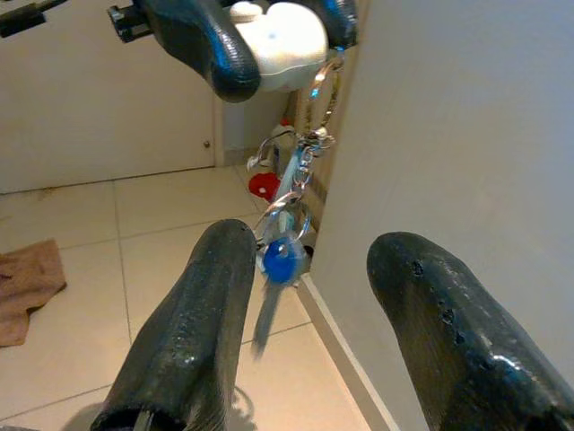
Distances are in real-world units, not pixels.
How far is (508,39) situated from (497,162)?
149 millimetres

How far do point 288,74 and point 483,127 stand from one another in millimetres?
461

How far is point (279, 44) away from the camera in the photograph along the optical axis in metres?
0.116

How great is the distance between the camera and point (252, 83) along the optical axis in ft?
0.360

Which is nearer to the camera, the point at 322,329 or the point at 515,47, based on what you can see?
the point at 515,47

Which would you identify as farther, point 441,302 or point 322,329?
point 322,329

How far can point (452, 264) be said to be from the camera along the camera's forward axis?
0.246 feet

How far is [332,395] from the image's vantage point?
95.0cm

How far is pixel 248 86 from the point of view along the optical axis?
0.110 meters

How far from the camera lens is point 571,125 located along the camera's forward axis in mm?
390

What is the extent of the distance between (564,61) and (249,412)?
913 millimetres

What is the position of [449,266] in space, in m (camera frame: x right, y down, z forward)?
(0.034, 0.011, 0.074)

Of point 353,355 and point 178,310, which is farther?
point 353,355

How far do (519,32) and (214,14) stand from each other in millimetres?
457

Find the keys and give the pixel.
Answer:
(285,233)

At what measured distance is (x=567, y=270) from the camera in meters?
0.417

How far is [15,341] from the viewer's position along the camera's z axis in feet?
3.166

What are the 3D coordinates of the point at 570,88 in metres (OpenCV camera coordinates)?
(0.304, -0.131, 0.386)
